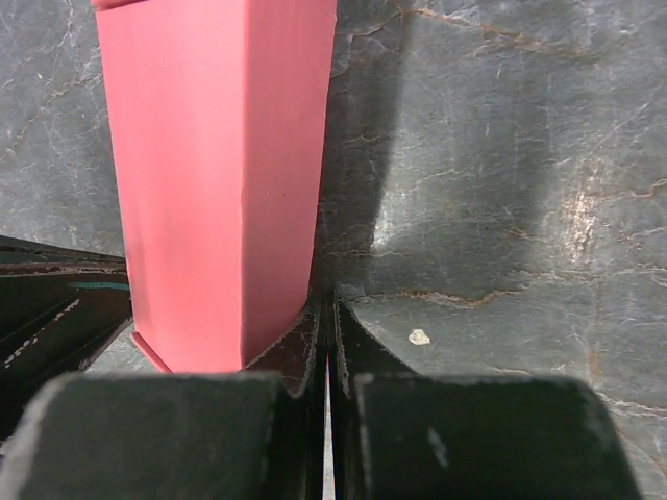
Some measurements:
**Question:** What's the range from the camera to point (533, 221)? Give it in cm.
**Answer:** 11.9

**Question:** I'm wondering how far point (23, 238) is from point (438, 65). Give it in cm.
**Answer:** 22.8

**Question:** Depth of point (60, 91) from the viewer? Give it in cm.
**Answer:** 17.9

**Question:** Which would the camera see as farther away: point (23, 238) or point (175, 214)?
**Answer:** point (23, 238)

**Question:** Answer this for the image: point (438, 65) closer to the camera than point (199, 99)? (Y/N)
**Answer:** N

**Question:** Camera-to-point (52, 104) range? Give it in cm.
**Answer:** 18.3

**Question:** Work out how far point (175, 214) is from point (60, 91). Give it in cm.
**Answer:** 11.4

